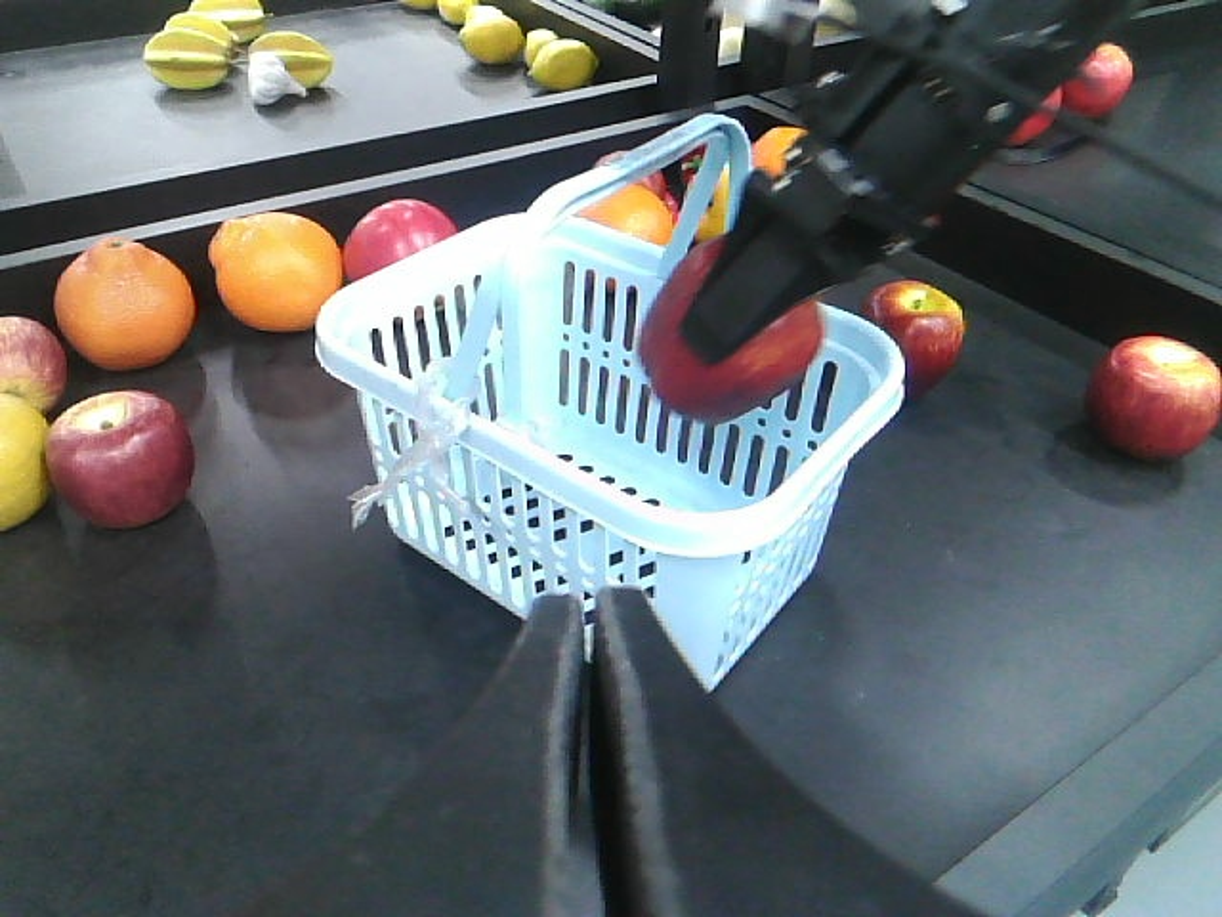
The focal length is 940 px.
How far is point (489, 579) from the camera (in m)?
0.522
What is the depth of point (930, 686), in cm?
49.6
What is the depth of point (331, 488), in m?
0.616
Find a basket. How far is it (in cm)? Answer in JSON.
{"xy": [531, 467], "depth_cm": 40.9}
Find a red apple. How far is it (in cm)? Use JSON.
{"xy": [1156, 390], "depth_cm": 60.6}
